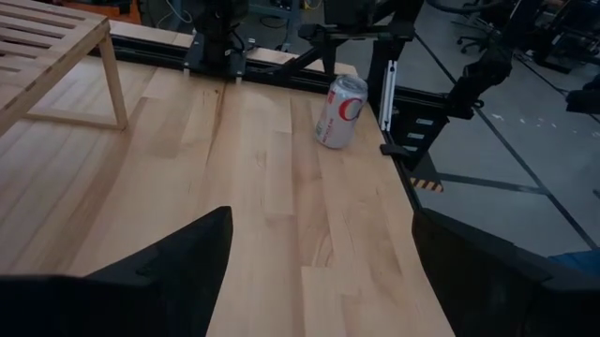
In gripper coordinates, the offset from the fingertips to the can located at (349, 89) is 64 millimetres right, 13 millimetres up and 410 millimetres forward.
